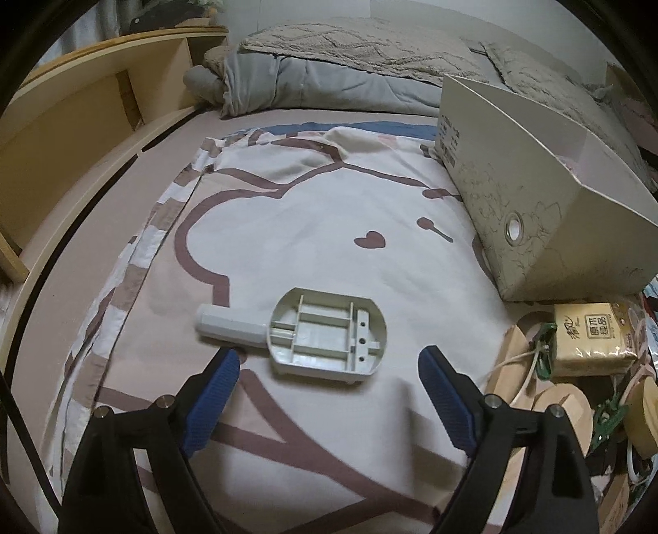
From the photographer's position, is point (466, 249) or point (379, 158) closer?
point (466, 249)

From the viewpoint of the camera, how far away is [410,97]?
46.3 cm

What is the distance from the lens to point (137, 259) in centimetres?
15.5

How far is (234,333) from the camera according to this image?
0.432 feet

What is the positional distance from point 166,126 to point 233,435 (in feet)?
2.252

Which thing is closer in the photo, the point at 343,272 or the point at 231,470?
the point at 231,470

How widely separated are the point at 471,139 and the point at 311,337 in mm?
235

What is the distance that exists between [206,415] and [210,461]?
0.050m

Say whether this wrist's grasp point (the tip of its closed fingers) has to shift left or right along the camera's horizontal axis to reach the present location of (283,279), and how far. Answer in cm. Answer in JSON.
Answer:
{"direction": "left", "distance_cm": 2.9}

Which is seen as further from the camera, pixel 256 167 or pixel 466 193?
pixel 256 167

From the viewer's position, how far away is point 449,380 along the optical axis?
0.083 meters

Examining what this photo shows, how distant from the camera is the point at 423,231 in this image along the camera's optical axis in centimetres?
20.6

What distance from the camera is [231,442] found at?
102mm

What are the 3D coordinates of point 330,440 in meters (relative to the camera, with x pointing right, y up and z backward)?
(0.002, -0.080, -0.110)

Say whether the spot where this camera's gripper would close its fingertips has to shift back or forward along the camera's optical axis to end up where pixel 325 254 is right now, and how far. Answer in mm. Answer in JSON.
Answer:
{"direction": "forward", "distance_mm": 56}

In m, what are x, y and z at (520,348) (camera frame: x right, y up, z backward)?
(0.121, -0.042, -0.120)

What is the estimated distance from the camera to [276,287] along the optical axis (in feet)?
0.541

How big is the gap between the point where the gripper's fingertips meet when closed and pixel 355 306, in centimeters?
2.9

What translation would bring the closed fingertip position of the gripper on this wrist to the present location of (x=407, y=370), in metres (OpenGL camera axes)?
(0.047, -0.017, -0.004)

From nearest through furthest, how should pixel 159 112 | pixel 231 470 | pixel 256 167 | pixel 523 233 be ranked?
pixel 231 470 < pixel 523 233 < pixel 256 167 < pixel 159 112

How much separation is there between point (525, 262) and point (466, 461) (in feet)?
0.431

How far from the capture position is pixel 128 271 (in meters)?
0.148

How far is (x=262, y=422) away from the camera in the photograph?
112 mm

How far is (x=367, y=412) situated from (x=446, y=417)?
0.051m

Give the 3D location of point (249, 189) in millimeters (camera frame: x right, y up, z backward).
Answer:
(-78, 92, -234)

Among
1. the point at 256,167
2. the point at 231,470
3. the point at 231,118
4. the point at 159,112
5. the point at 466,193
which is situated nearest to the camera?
the point at 231,470

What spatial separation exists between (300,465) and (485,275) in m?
0.187
